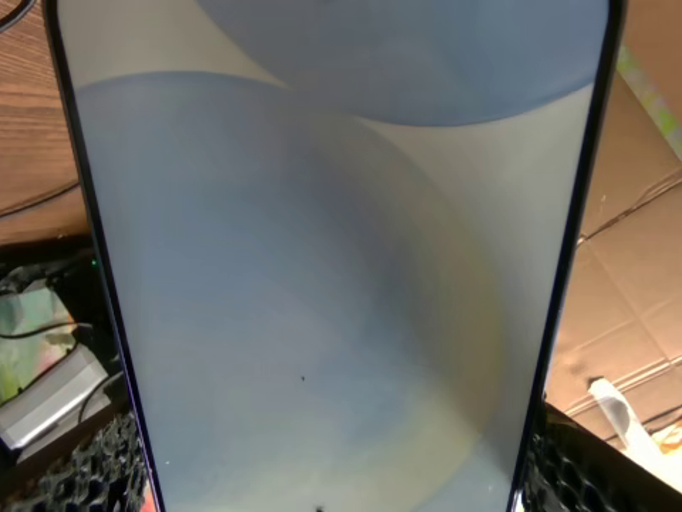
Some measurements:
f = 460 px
From the lens, the spot at (419, 363) is about 7.8 centimetres away.
Along the camera's viewing axis, the spot at (186, 323) is 7.7 centimetres out.
In camera coordinates, the spot at (611, 393) has a depth of 92.5 centimetres.
In this image, the depth of the spot at (434, 478) is roughly 8.7 centimetres.
The spot at (505, 435) appears at a camera distance of 8.3 centimetres.
The image puts the spot at (554, 482) at a depth of 7.9 centimetres.
In camera coordinates, the spot at (250, 359) has a depth of 7.9 centimetres.
